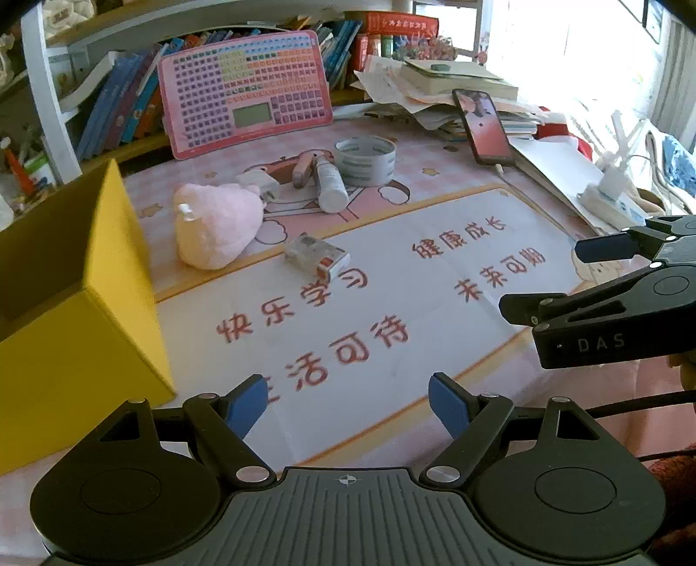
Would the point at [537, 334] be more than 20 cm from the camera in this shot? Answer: no
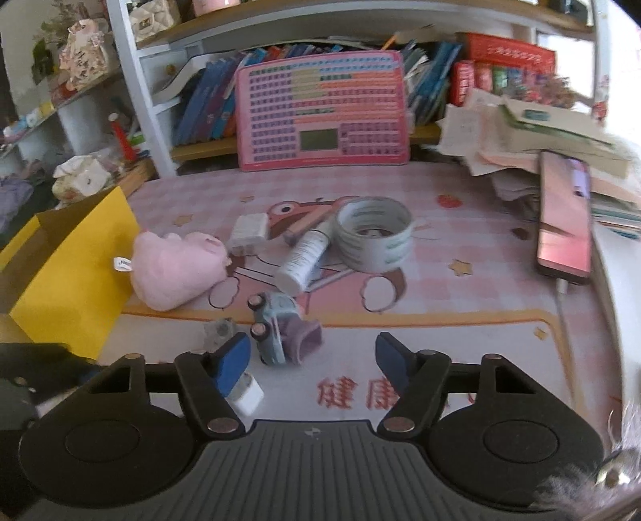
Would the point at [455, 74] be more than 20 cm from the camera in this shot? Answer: yes
